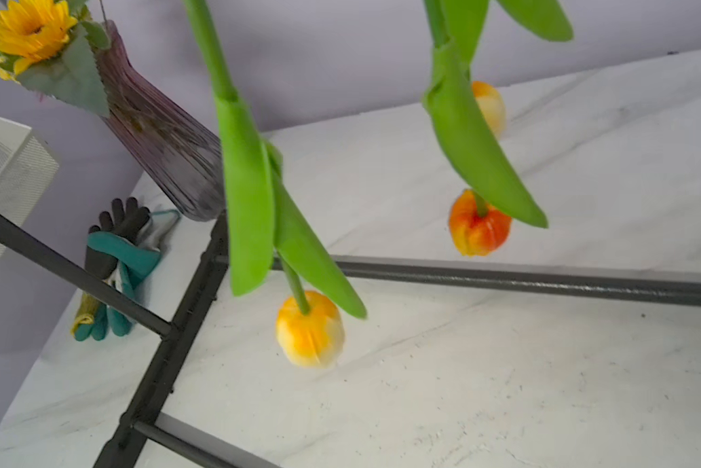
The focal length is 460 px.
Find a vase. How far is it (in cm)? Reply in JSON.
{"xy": [163, 135], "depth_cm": 52.4}
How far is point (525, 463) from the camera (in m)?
0.281
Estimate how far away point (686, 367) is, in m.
0.262
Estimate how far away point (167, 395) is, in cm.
48.3
